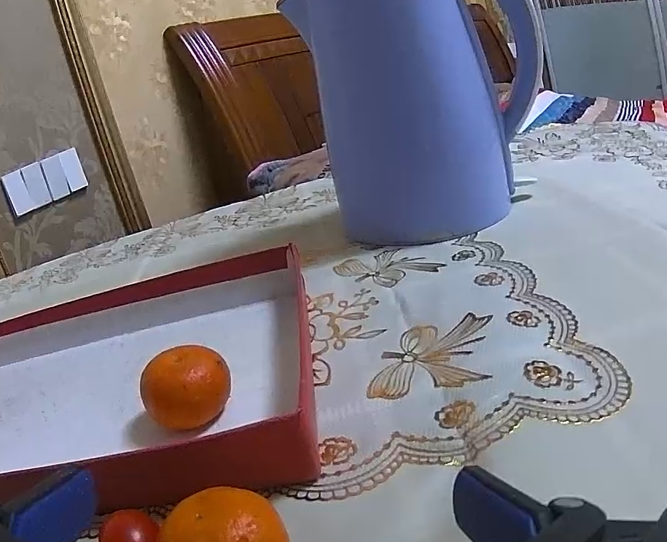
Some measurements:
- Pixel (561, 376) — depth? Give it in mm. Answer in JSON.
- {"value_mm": 223}
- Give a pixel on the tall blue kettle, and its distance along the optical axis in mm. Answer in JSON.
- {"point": [418, 94], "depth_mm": 386}
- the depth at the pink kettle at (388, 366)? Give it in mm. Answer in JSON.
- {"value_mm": null}
